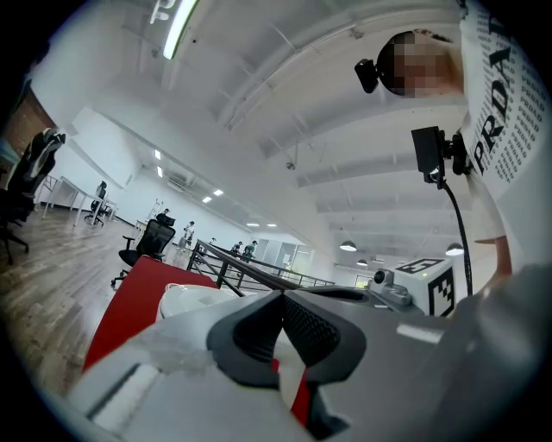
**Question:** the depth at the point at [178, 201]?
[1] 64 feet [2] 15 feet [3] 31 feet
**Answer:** [2]

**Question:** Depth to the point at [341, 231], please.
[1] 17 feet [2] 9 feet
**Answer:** [1]

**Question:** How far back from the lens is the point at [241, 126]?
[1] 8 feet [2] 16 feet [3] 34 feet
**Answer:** [1]

